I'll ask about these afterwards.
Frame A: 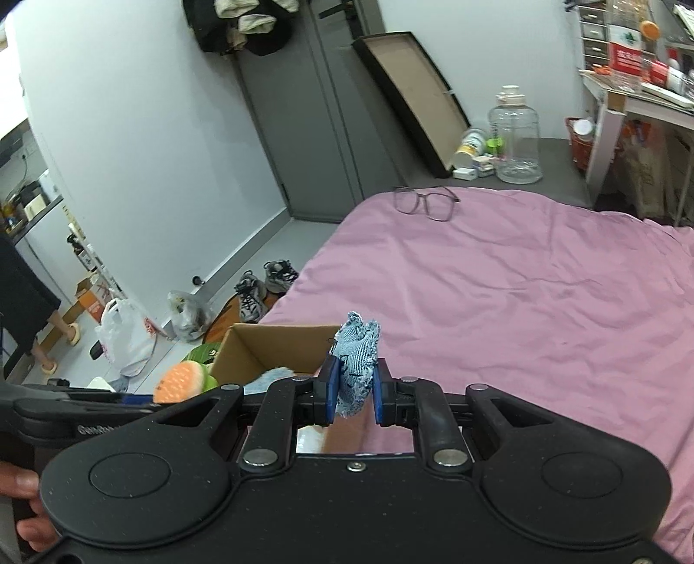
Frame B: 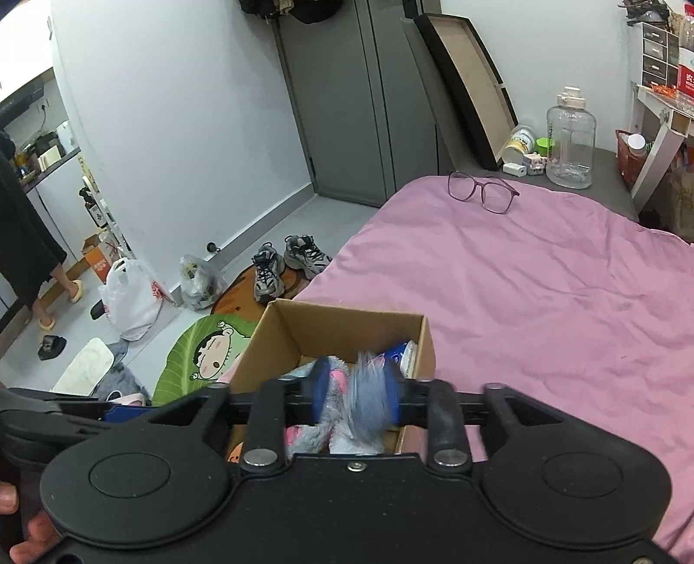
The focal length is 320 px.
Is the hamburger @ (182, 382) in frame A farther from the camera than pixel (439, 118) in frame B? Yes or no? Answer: no
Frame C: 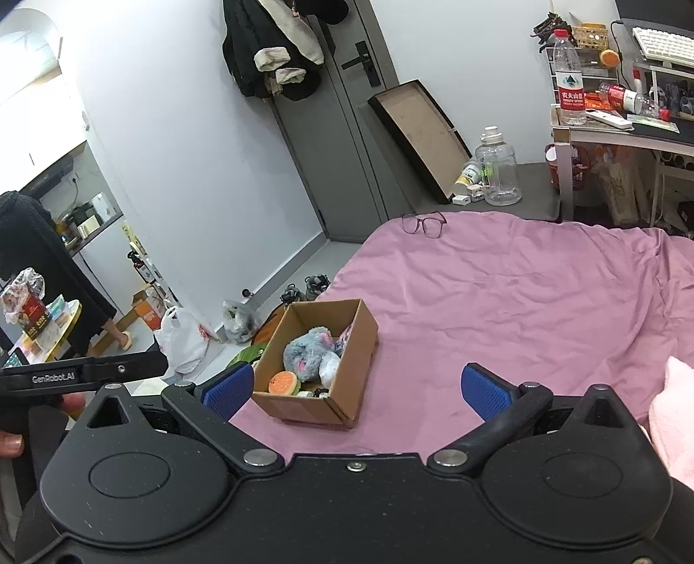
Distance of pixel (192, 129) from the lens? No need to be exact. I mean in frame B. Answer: 106 centimetres
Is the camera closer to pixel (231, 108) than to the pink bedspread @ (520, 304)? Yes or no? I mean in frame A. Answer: no
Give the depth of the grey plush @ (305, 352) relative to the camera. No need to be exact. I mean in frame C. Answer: 55 centimetres
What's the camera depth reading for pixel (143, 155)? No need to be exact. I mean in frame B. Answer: 94 centimetres
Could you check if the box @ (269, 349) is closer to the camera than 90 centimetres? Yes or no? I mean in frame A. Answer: yes
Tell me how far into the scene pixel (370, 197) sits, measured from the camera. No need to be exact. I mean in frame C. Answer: 165 centimetres
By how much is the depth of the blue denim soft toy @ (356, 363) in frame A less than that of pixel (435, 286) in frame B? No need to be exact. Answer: 28 centimetres
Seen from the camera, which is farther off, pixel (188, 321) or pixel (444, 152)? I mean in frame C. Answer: pixel (188, 321)
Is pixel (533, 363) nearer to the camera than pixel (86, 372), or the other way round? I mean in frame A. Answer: pixel (533, 363)
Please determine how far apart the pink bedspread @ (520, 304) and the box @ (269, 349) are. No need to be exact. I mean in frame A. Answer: 33 centimetres
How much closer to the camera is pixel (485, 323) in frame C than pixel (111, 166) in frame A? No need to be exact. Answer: 39 centimetres
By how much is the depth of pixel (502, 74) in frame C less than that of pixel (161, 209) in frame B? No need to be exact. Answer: 20 centimetres
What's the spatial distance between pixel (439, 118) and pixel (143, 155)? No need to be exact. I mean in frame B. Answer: 102 centimetres
